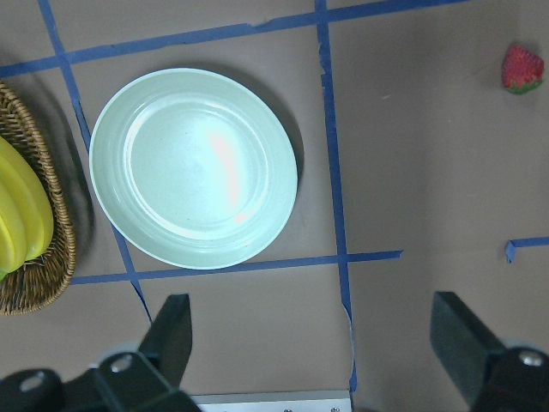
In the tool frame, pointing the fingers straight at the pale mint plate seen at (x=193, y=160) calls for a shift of 4.0 inches left and 1.3 inches up.
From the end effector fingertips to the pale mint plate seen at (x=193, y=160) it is 10.3 inches.
